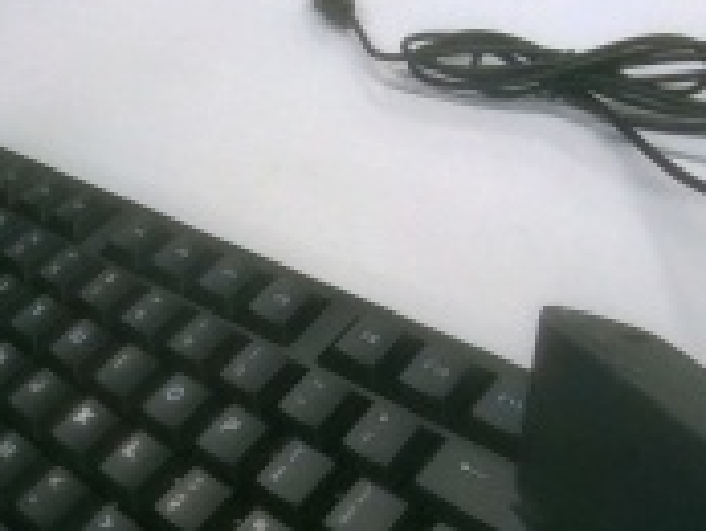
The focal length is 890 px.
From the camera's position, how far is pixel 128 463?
0.664 ft

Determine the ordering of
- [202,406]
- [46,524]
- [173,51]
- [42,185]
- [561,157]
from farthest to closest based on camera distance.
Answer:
[173,51] → [561,157] → [42,185] → [202,406] → [46,524]

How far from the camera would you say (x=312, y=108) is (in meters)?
0.353

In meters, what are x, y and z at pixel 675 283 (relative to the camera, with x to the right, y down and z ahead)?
(0.085, 0.005, 0.264)

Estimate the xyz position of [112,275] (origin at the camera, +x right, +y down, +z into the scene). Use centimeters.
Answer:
(-7.0, 0.3, 25.1)

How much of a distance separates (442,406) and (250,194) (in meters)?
0.131

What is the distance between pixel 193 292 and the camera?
24.8cm

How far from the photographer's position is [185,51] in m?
0.400

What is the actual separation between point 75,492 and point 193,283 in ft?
0.241

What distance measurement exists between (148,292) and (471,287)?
0.306 ft

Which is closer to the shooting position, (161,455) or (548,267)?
(161,455)

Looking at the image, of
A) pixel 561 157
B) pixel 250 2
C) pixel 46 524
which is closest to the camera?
pixel 46 524

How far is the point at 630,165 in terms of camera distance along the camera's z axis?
1.004ft

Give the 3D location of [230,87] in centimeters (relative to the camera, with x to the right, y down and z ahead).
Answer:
(-5.2, -7.4, 37.1)

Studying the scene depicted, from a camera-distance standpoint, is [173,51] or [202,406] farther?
[173,51]

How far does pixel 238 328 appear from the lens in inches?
9.18

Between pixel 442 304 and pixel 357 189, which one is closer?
pixel 442 304

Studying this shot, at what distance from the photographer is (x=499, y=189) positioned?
30.3 cm

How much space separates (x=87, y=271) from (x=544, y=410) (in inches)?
7.28

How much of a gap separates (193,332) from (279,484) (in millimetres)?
54

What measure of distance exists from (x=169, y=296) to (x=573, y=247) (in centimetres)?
12.0

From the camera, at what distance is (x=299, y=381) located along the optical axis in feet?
0.721

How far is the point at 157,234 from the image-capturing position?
26.3 centimetres
